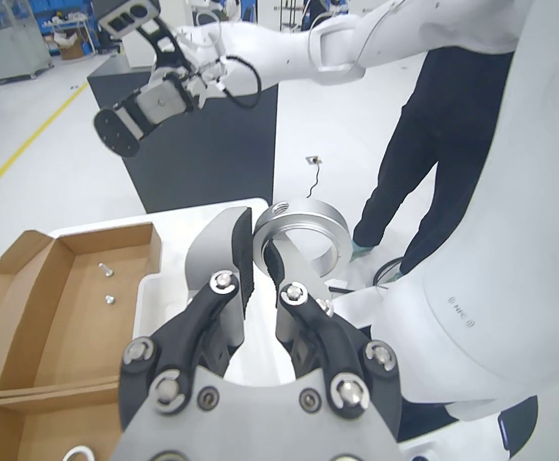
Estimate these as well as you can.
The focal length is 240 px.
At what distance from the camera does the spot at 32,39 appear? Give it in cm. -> 369.6
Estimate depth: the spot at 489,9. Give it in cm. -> 24.2
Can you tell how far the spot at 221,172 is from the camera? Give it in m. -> 1.235
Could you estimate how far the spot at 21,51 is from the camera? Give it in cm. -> 349.4
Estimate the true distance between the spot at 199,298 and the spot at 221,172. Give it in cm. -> 122.7
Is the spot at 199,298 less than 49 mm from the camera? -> No
